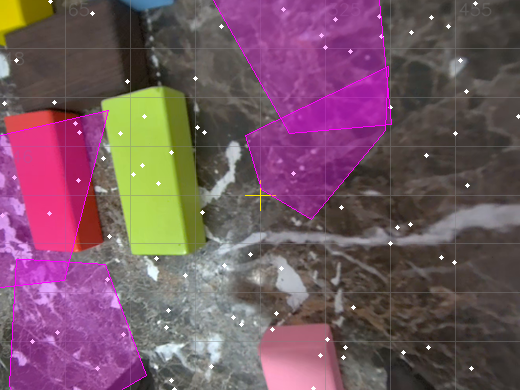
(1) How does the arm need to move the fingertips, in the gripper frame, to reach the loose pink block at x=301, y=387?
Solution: 1.3 cm to the right, 1.5 cm down and 0.5 cm forward
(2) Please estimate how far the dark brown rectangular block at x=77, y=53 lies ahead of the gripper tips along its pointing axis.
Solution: 5.6 cm
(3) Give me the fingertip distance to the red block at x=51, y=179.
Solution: 12.4 cm
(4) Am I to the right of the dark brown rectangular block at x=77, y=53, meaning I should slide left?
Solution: yes
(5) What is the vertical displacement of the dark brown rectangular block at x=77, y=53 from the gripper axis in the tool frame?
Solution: 9.8 cm up
